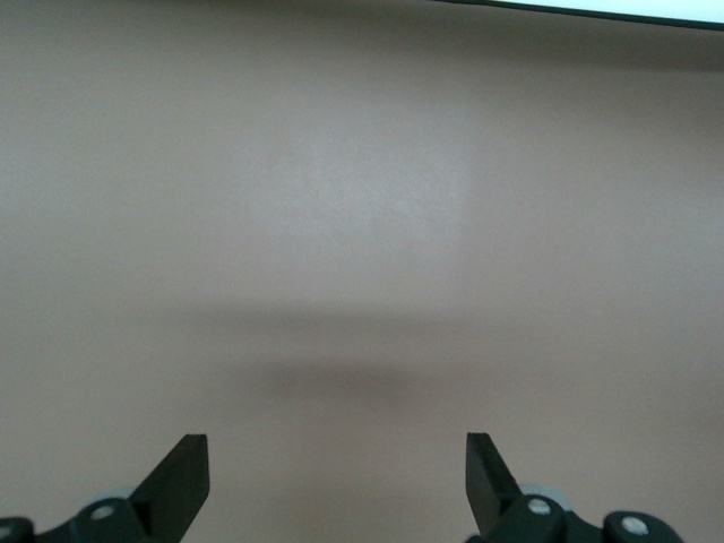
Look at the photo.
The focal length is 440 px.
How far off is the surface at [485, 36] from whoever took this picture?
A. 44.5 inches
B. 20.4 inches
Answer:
B
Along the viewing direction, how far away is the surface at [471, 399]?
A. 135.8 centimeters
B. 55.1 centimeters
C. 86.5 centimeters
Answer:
B
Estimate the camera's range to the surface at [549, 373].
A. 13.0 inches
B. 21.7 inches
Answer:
B
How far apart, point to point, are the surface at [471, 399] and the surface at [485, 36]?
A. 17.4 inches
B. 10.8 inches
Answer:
A
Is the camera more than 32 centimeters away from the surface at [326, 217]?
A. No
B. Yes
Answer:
B
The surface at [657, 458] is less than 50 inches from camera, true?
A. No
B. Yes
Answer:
B
